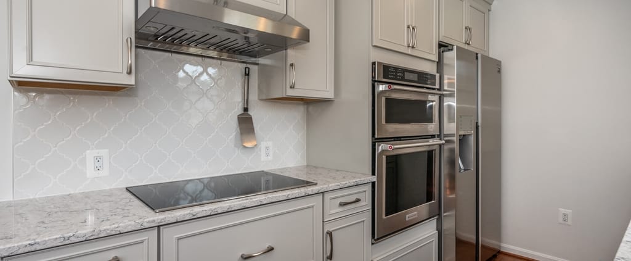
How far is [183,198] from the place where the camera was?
1311 mm

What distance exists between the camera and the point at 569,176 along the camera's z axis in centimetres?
258

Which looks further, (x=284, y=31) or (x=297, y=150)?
(x=297, y=150)

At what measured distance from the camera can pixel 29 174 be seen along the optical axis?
132cm

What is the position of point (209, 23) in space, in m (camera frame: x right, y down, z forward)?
(-0.43, -0.44, 1.33)

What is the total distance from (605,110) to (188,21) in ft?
9.50

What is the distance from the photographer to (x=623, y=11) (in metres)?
2.34

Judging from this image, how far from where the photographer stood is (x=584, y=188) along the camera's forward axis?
2.52 m

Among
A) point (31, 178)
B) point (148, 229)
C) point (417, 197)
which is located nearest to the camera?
point (148, 229)

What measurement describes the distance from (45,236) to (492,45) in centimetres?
332

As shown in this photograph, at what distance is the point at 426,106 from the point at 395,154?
1.48 ft

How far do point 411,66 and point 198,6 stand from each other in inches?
55.7

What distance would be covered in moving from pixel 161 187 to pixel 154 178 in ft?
0.43

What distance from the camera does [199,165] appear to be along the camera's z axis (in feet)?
5.86

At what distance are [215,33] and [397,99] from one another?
1108 mm

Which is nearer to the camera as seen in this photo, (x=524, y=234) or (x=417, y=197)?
(x=417, y=197)

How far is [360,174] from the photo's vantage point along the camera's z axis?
1895 millimetres

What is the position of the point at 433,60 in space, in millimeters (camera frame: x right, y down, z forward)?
(831, -495, 2291)

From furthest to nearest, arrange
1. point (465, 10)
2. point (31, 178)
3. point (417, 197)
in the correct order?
point (465, 10), point (417, 197), point (31, 178)

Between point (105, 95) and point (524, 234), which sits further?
point (524, 234)

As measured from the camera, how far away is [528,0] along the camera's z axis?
2768 millimetres

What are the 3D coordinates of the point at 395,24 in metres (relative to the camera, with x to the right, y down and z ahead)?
(0.50, -0.66, 2.02)

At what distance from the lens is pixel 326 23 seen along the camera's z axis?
6.39 ft
